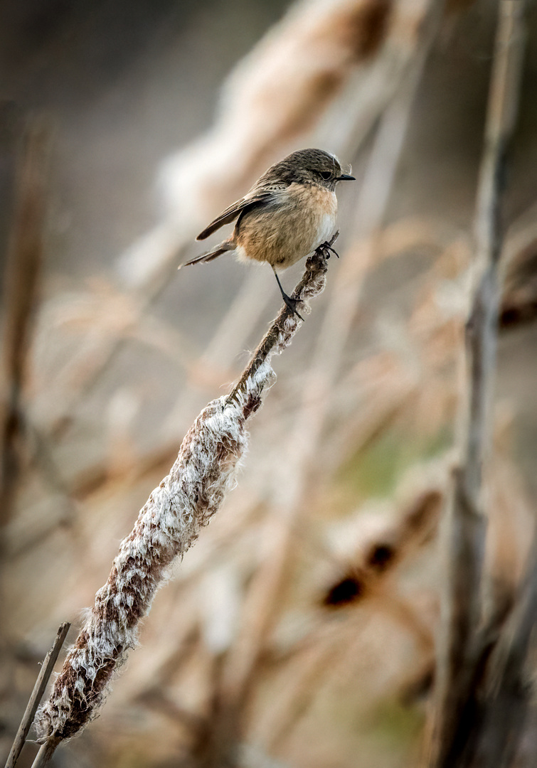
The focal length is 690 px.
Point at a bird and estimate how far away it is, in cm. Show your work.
Pixel: (282, 213)
Opposite edges: (179, 267), (338, 161)
Apparent size = sqrt((338 - 179)**2 + (267 - 161)**2) = 191 px
Actual size ~ 12.2 cm
Distance = focal length * actual size / apparent size = 690 * 12.2 / 191 = 44.1 cm
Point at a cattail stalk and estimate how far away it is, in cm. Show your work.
Pixel: (166, 533)
Opposite edges: (44, 764), (324, 257)
Apparent size = sqrt((324 - 44)**2 + (764 - 257)**2) = 579 px
Actual size ~ 29.3 cm
Distance = focal length * actual size / apparent size = 690 * 29.3 / 579 = 34.9 cm
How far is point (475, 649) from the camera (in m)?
0.535
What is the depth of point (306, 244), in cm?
41.5
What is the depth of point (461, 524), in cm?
55.8
